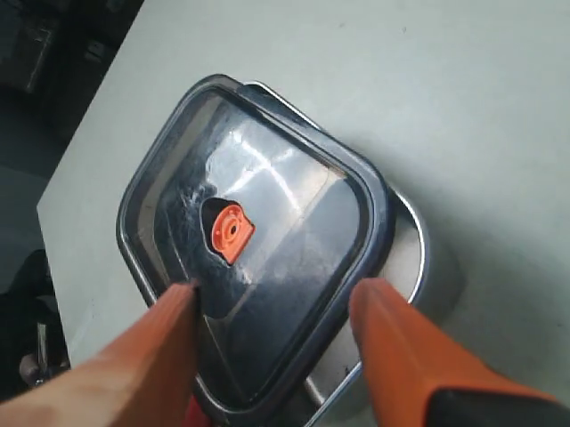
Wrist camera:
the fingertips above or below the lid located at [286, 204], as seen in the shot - below
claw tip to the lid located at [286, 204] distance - 122 millimetres
